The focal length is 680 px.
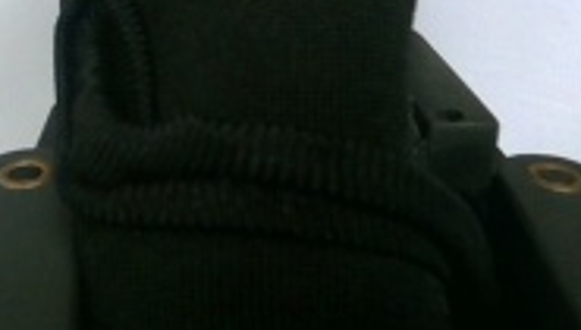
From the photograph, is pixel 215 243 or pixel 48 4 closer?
pixel 215 243

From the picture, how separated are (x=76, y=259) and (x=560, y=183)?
57 millimetres

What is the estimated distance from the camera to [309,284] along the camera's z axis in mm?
63

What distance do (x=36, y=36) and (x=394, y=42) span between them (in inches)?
6.59

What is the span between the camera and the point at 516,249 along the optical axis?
78mm

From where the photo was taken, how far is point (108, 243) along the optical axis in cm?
6.5

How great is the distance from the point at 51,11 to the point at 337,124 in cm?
17.0

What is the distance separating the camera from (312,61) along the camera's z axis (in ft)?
0.211

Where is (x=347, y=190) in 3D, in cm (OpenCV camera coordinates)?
(0.5, 0.2, 6.3)

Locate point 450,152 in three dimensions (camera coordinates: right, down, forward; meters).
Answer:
(0.018, -0.002, 0.081)

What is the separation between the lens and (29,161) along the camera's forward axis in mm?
81

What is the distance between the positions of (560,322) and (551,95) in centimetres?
16.8

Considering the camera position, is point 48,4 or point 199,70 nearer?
point 199,70

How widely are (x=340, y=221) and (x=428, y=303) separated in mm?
13

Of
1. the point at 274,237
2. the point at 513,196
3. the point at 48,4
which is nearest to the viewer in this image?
the point at 274,237

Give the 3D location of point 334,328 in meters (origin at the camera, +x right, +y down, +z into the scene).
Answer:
(0.004, 0.014, 0.064)

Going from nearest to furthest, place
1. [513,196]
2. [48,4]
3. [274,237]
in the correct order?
[274,237] → [513,196] → [48,4]

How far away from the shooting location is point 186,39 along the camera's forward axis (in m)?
0.065

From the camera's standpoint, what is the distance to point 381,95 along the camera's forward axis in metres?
0.067

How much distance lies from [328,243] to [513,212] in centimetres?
2.7

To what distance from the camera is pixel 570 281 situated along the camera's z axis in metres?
0.069

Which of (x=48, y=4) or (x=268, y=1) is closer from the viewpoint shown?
(x=268, y=1)

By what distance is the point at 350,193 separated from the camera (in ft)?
0.208
